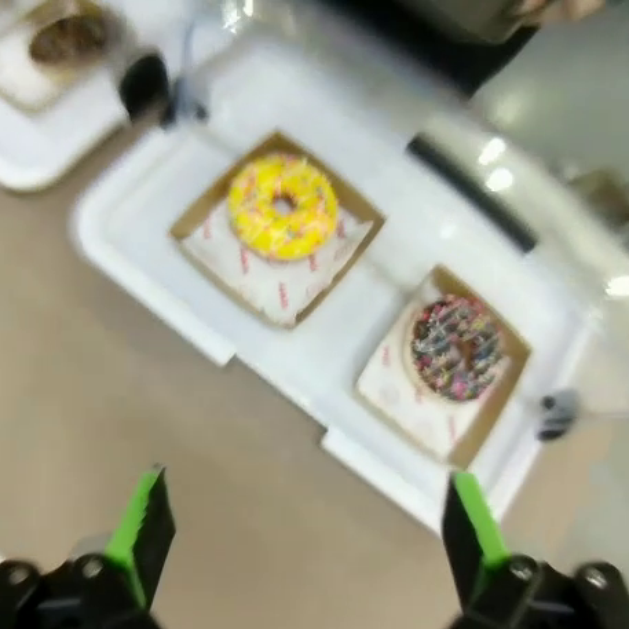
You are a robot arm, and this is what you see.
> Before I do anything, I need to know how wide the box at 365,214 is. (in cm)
About 13.5 cm
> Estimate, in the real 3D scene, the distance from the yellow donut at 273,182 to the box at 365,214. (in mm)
About 89 mm
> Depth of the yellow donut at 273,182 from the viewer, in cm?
About 40.8 cm
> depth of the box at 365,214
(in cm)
About 43.6 cm
